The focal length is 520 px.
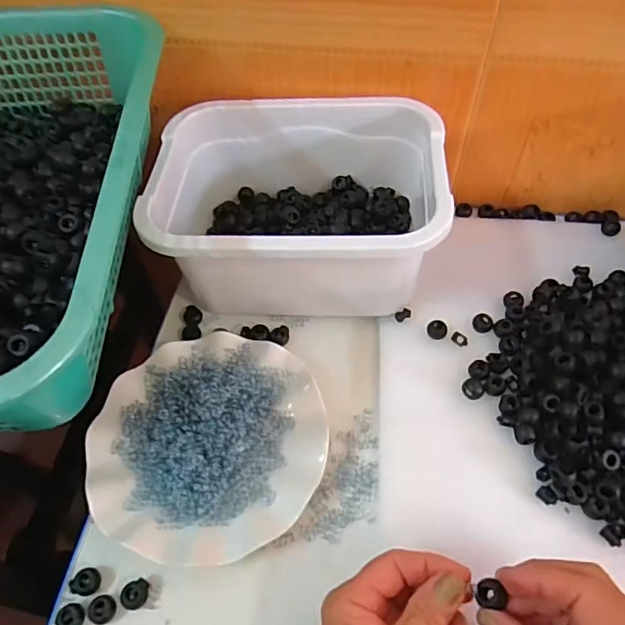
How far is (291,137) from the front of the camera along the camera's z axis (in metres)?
0.515

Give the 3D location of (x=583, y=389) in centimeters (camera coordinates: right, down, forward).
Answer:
(20.9, 6.0, 40.2)

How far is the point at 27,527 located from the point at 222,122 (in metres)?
0.448

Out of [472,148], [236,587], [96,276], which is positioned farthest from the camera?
[472,148]

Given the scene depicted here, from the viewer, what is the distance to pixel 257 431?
418 millimetres

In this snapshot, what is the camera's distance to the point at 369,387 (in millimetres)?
457

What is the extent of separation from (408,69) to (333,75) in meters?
0.071

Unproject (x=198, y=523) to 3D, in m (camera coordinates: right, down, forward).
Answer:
(-0.083, 0.154, 0.380)

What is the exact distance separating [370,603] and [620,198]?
1.595 feet

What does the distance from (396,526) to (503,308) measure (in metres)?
0.221

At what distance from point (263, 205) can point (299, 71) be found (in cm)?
13.6

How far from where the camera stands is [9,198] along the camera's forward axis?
0.369 meters

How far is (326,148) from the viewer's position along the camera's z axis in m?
0.523

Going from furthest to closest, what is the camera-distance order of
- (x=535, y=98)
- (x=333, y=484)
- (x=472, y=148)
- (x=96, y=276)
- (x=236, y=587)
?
(x=472, y=148) → (x=535, y=98) → (x=333, y=484) → (x=236, y=587) → (x=96, y=276)

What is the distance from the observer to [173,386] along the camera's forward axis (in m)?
0.430

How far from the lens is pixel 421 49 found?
1.500 ft

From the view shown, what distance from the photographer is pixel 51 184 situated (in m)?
0.390

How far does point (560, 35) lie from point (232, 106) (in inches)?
11.48

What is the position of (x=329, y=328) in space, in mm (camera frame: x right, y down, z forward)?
(16, 15, 495)

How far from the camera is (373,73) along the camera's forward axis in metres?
0.480

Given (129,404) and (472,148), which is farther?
(472,148)

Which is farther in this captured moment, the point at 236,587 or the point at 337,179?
the point at 337,179
